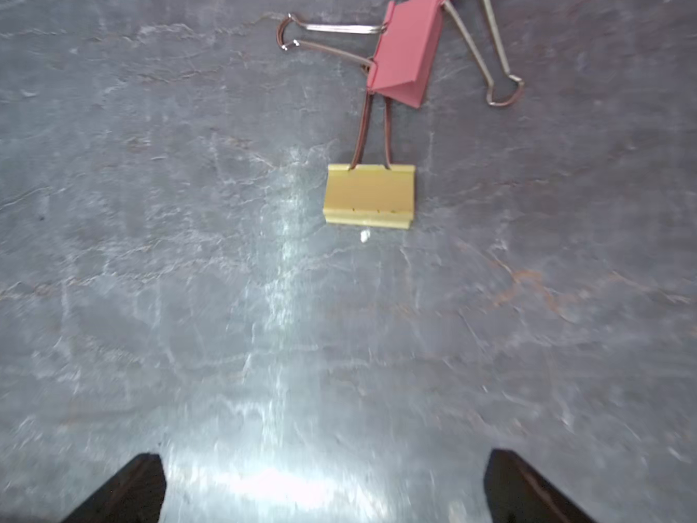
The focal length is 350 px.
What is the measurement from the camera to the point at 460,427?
0.215 meters

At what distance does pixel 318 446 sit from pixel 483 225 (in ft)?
0.535

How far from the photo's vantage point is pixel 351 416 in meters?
0.218

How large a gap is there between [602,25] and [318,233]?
7.71 inches

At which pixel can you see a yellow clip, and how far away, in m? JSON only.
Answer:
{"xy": [370, 193], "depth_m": 0.201}

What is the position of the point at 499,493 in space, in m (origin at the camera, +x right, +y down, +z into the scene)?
(0.039, 0.056, 0.092)

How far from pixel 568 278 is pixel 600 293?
19 millimetres

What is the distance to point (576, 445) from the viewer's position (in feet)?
0.696

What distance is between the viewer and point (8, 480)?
228mm

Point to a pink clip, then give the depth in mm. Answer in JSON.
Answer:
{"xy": [407, 50], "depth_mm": 203}

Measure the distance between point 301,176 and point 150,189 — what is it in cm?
10.4

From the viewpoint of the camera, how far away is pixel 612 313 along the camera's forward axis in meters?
0.213

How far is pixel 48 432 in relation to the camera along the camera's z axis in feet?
0.745

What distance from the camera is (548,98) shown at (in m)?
0.217

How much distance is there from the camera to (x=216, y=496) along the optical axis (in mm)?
221

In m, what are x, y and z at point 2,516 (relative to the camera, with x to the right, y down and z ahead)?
(-0.254, 0.174, 0.228)
